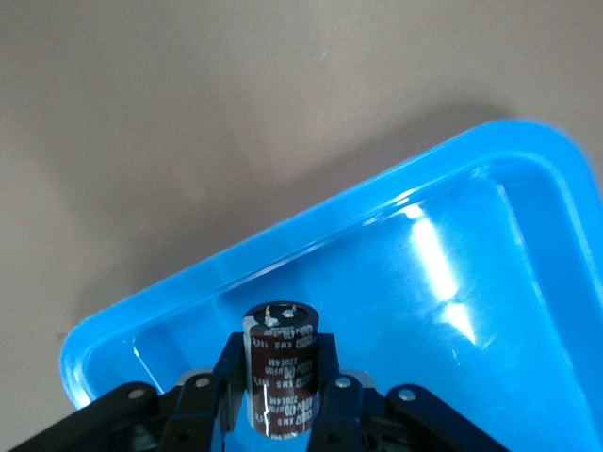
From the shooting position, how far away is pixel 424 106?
0.559 feet

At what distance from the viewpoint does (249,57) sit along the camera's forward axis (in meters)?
0.170

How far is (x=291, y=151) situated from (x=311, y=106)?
0.90 inches

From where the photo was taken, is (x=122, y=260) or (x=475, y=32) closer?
(x=475, y=32)

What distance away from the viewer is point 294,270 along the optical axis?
7.45 inches

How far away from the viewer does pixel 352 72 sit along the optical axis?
169 millimetres

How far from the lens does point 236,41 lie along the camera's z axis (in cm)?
16.8

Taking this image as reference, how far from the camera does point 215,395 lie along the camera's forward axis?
0.363 ft

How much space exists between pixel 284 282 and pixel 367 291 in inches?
1.72

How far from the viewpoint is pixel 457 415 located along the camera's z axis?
0.330ft

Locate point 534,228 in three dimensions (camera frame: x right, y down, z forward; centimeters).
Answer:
(10.7, -0.1, 16.9)

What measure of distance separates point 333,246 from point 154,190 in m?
0.096

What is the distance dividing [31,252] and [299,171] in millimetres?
155

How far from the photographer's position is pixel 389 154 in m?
0.176

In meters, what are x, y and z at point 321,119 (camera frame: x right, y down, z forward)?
(0.008, -0.053, 0.174)

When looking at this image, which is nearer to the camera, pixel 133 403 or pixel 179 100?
pixel 133 403

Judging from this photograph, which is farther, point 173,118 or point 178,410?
point 173,118

